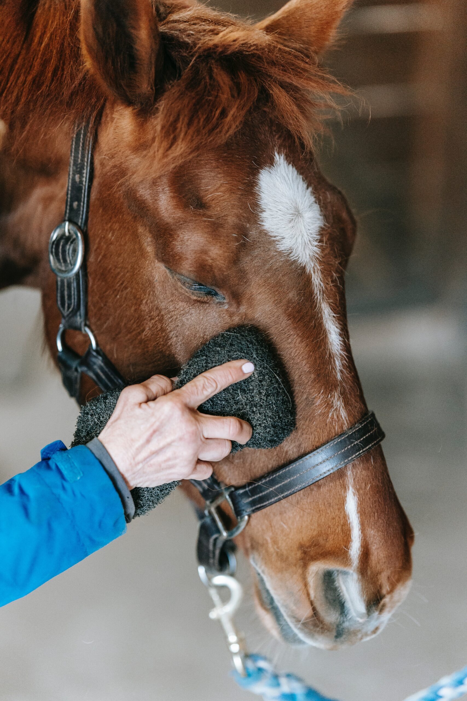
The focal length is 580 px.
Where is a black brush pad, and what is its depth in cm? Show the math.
Location: (231, 402)
Endpoints: (71, 446), (283, 372)
Size in the image = √((283 - 71)² + (446 - 372)²) = 225 px
True size ≈ 21.6 cm
Distance from the camera = focal length · true size / size in the image = 580 · 21.6 / 225 = 55.7 cm
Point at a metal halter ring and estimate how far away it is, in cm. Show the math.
Location: (79, 242)
Endpoints: (64, 277), (68, 221)
Size in the image = √((68 - 64)² + (277 - 221)²) = 56 px
True size ≈ 6.1 cm
Distance from the camera = focal length · true size / size in the image = 580 · 6.1 / 56 = 63.2 cm
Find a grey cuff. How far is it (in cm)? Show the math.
Location: (113, 477)
Endpoints: (93, 438), (134, 515)
Size in the image = √((134 - 93)² + (515 - 438)²) = 87 px
True size ≈ 8.0 cm
Distance from the camera = focal length · true size / size in the image = 580 · 8.0 / 87 = 53.3 cm
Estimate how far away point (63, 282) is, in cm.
64.7
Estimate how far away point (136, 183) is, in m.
0.574
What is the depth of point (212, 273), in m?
0.551
